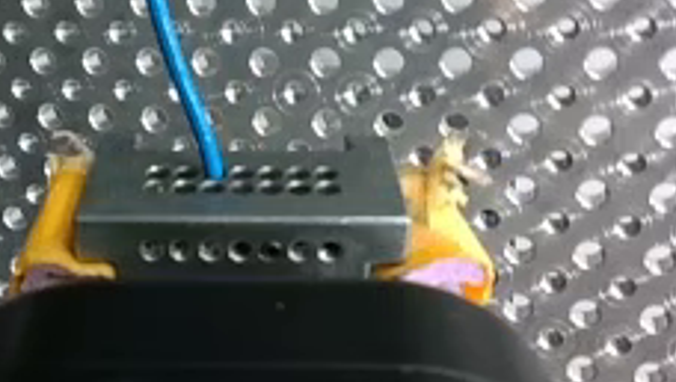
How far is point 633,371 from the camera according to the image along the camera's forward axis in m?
0.30

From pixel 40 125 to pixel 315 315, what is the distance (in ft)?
0.82

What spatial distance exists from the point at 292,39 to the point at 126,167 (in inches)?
6.51

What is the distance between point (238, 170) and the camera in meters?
0.12

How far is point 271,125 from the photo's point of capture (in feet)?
0.96

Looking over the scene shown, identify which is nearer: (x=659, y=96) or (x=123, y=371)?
(x=123, y=371)

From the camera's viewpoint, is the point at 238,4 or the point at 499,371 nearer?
the point at 499,371

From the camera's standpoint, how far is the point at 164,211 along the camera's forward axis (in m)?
0.11

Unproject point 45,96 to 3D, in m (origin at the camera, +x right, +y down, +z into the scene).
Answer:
(-0.103, -0.033, 0.303)

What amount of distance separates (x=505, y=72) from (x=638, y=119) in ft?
0.13

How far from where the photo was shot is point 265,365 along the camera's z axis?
0.08 meters

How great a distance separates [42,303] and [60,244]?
0.04 metres

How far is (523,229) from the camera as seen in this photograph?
28.7cm

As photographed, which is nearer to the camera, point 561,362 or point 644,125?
point 644,125

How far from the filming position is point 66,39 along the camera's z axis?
11.64 inches

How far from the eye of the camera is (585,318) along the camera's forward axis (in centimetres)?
29.4

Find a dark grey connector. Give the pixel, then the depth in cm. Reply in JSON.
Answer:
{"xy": [235, 208], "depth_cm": 11.3}

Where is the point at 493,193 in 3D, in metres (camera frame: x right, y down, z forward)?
(0.048, 0.001, 0.285)
